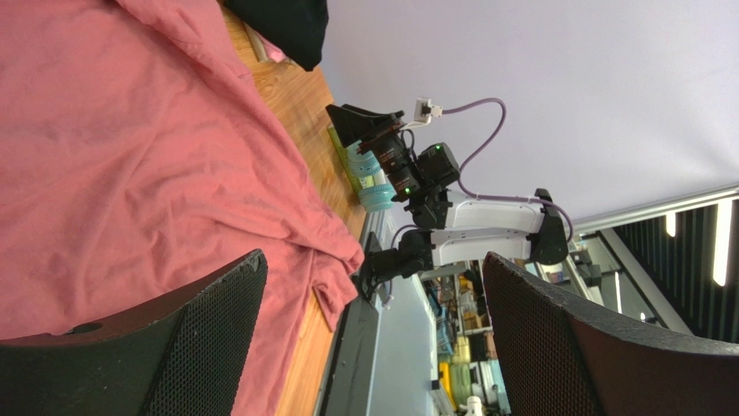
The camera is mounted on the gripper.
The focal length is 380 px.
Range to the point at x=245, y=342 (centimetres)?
12.5
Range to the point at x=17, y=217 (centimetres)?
23.2
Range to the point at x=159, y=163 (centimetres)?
35.2
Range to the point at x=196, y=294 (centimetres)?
9.5
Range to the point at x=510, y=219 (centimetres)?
70.1
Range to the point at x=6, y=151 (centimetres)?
23.4
